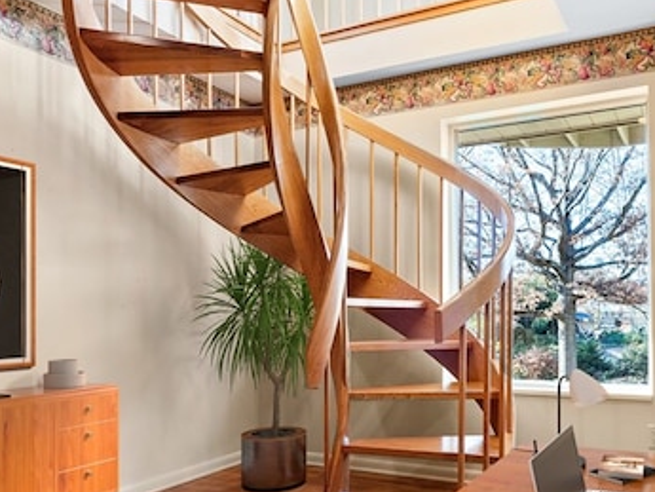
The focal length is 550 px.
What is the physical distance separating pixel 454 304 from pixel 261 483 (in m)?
2.08

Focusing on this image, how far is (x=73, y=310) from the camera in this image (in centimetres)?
344

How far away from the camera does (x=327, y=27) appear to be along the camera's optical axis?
14.4 ft

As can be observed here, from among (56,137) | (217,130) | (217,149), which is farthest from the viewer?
(217,149)

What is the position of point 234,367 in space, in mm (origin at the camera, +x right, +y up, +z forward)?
(-612, -858, 3955)

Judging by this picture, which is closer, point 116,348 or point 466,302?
point 466,302

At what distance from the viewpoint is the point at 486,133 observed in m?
3.73

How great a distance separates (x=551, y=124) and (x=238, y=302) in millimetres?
2346

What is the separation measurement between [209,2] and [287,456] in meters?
2.59

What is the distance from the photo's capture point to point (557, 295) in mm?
3342

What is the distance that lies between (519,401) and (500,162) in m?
1.61

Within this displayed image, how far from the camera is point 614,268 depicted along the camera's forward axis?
3150 millimetres

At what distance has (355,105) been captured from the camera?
4.18 m

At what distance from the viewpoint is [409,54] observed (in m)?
3.76

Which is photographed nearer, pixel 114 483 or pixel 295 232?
pixel 295 232

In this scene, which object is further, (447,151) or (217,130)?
(447,151)

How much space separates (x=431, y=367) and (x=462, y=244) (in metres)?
0.88

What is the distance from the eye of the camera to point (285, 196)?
98.7 inches

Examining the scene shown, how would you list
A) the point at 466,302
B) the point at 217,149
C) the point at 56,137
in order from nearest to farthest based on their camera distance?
the point at 466,302, the point at 56,137, the point at 217,149

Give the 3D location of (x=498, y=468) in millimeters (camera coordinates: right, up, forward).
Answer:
(526, -687, 1572)

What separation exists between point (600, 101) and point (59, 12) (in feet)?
10.3

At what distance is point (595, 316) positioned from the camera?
3.19m

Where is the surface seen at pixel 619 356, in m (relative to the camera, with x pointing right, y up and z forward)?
(1.80, -0.67, 3.07)
